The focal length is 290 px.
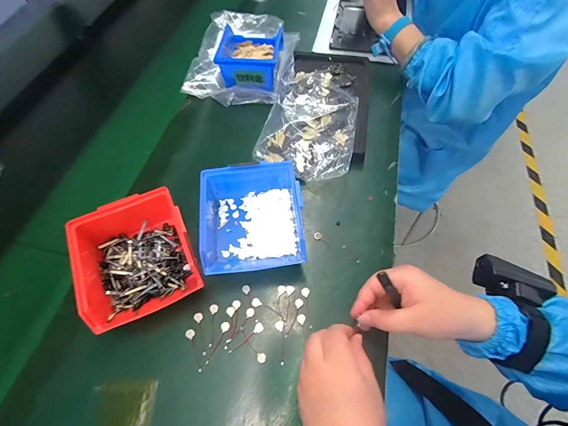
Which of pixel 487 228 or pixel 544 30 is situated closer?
pixel 544 30

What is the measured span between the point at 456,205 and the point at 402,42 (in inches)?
34.70

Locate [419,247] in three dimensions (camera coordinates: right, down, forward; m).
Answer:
(0.516, 0.131, 1.111)

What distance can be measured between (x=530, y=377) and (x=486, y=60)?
1.344 ft

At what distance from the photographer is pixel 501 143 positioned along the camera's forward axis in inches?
49.59

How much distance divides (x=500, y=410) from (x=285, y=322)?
28.8 centimetres

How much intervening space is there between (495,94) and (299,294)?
1.474 ft

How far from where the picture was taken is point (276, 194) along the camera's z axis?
426mm

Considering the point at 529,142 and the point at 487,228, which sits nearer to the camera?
the point at 487,228

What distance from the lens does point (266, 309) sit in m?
0.351

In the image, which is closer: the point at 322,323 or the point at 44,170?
the point at 322,323

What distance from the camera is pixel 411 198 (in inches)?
35.12

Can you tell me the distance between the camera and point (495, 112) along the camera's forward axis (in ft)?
1.990

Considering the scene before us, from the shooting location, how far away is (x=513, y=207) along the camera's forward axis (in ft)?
3.795

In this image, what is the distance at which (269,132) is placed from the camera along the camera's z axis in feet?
1.508

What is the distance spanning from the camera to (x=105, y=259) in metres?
0.374

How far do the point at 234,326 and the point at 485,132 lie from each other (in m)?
0.684

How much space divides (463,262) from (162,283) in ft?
3.532

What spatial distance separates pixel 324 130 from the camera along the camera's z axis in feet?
1.581

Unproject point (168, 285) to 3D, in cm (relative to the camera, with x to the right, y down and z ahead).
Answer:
(-14.0, 8.8, 35.4)

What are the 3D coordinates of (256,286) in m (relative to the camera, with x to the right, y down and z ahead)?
(-0.035, 0.093, 0.367)

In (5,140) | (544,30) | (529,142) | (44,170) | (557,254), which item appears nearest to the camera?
(544,30)

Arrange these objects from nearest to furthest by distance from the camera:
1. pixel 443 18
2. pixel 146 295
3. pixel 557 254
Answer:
1. pixel 146 295
2. pixel 443 18
3. pixel 557 254
